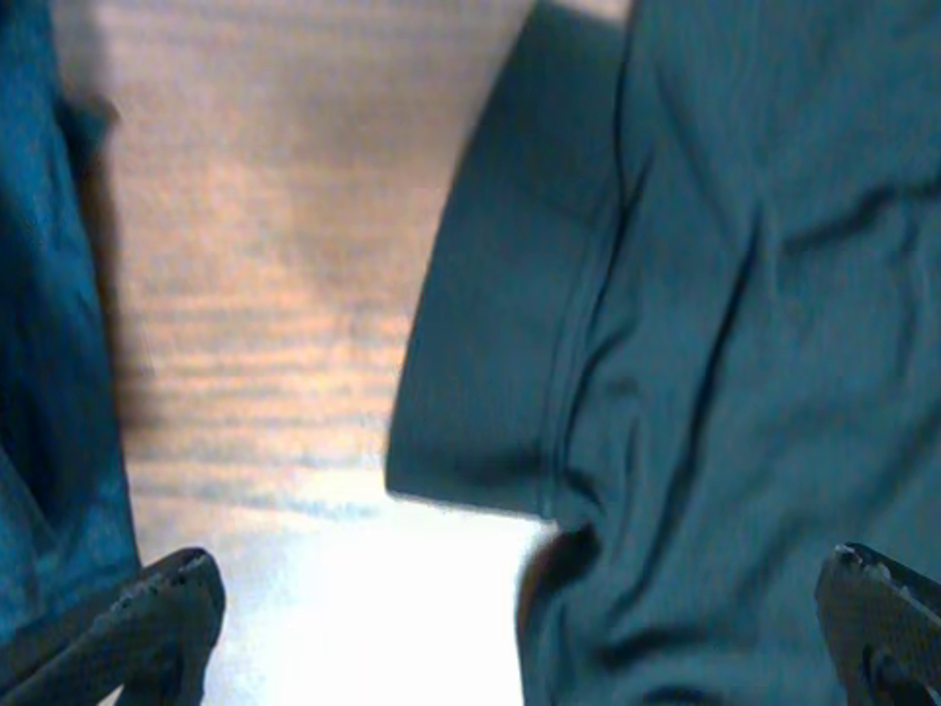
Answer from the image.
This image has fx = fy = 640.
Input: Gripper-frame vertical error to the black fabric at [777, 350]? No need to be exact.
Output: down by 5cm
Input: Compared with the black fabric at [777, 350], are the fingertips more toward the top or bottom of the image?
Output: bottom
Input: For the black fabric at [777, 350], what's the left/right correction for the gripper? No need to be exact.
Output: right by 11cm
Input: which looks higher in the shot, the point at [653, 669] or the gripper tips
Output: the gripper tips
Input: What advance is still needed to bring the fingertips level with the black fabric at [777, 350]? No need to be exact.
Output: 18cm
